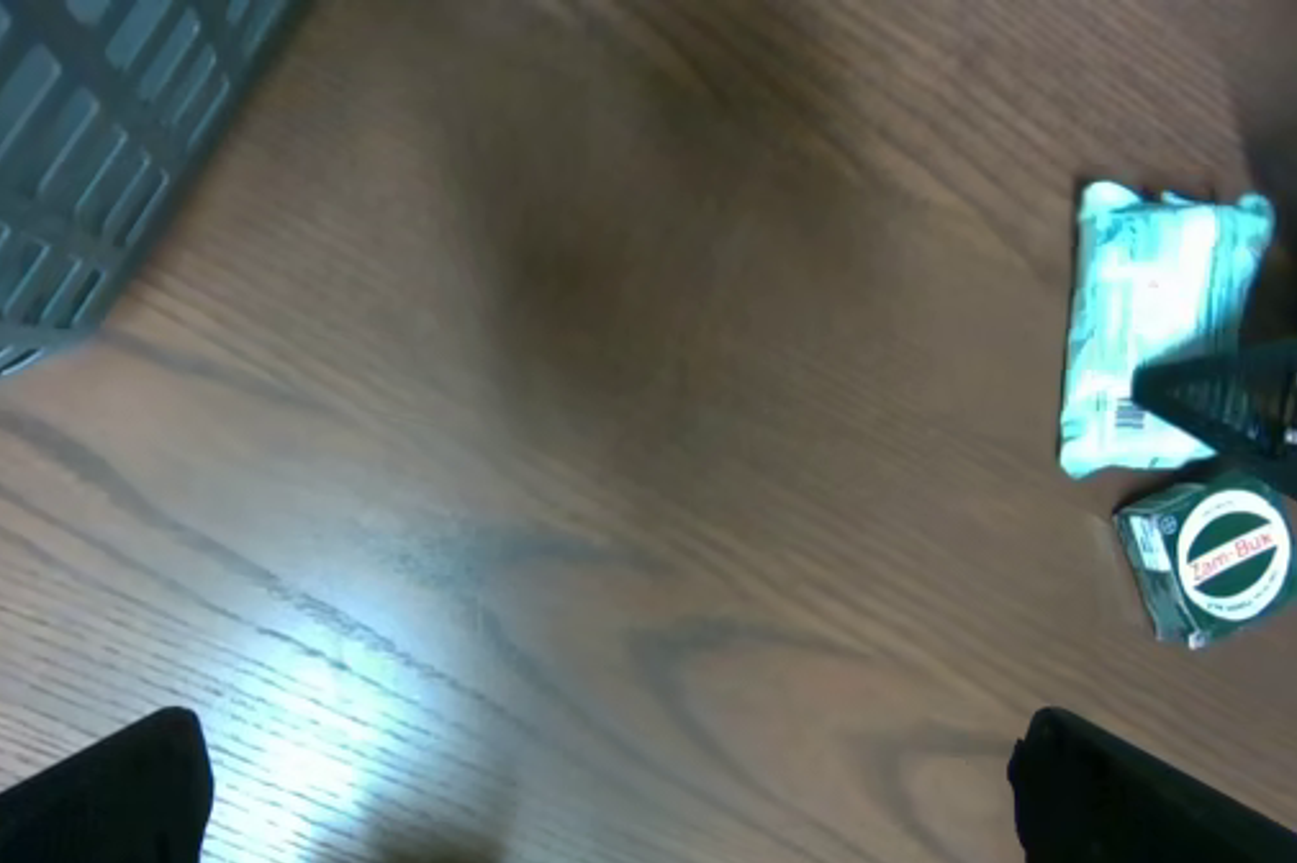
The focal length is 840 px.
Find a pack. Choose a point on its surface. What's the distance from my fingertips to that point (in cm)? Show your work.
Where the fingertips would meet: at (596, 759), depth ~ 9.5 cm
Pack: at (1149, 324), depth ~ 35.4 cm
Ahead = object depth - fingertip depth = 35.4 - 9.5 = 25.9 cm
Right of the fingertips ~ 23.4 cm
Down from the fingertips ~ -9.3 cm
Distance = sqrt(ahead**2 + right**2 + down**2) = sqrt(25.9**2 + 23.4**2 + (-9.3)**2) = 36.1 cm
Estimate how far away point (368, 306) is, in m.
0.322
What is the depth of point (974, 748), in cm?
36.4
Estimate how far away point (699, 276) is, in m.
0.341
